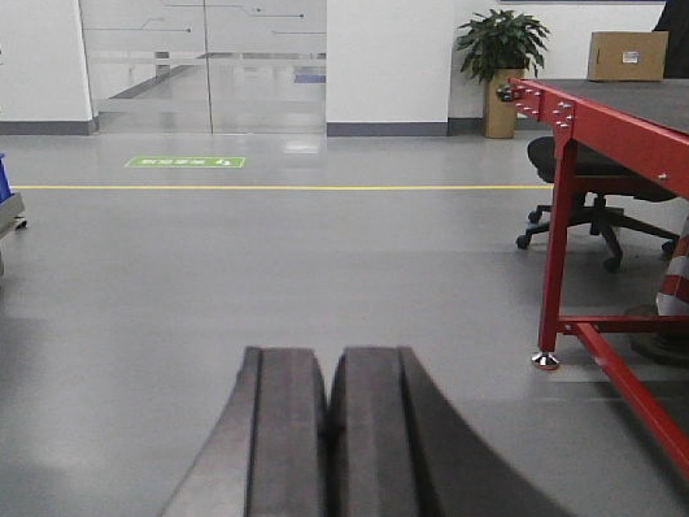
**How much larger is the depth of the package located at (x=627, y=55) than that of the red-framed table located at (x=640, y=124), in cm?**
71 cm

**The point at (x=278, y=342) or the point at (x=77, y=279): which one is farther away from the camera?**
The point at (x=77, y=279)

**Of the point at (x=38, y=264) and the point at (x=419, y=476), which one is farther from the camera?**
The point at (x=38, y=264)

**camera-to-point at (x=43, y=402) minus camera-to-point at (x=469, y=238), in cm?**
-117 cm

